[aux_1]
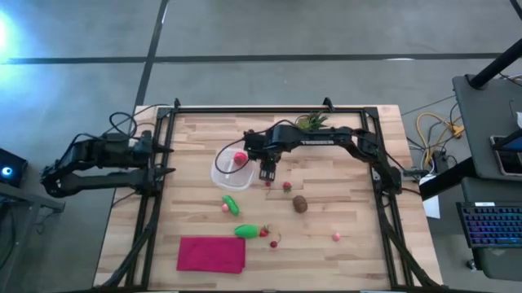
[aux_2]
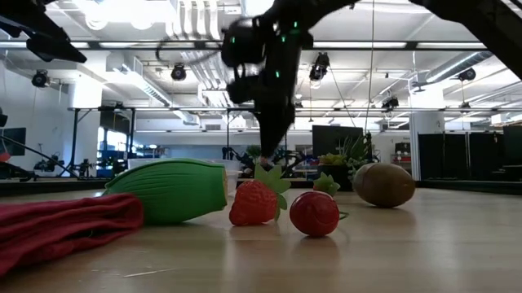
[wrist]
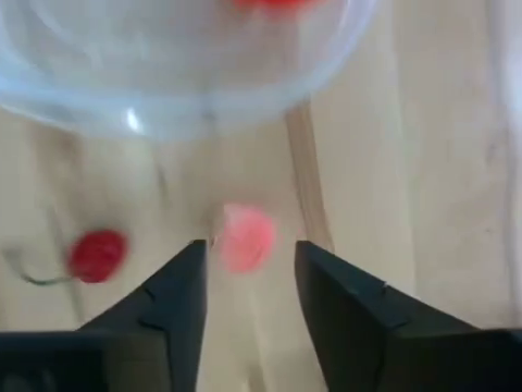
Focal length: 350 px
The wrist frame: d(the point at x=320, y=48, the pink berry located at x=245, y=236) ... 10 cm.
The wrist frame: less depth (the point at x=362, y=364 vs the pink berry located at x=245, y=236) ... The point at x=362, y=364.
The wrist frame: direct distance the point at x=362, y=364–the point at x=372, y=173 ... 13 cm.
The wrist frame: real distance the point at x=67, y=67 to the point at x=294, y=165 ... 11 cm.
